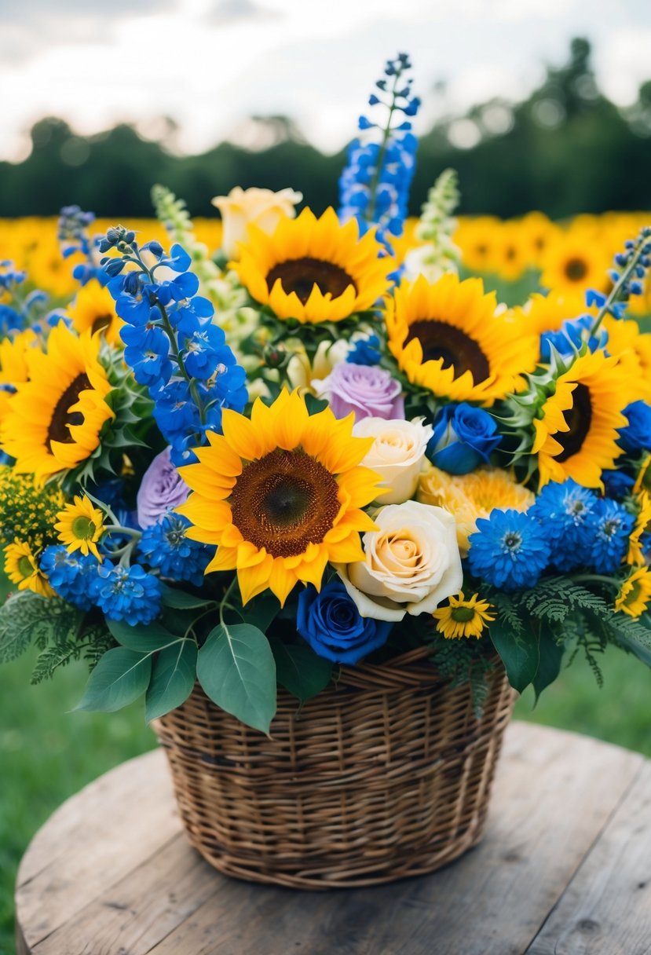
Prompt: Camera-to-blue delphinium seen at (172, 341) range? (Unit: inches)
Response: Approximately 39.5 inches

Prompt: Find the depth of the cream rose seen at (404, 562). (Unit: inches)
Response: Approximately 40.1 inches

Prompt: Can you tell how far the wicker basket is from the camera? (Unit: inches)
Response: Approximately 43.9 inches

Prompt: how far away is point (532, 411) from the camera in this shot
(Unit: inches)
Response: Approximately 43.8 inches

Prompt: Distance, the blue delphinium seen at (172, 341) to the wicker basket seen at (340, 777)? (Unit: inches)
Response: Approximately 14.4 inches

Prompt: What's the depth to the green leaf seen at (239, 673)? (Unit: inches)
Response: Approximately 39.2 inches

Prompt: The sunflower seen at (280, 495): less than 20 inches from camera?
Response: No

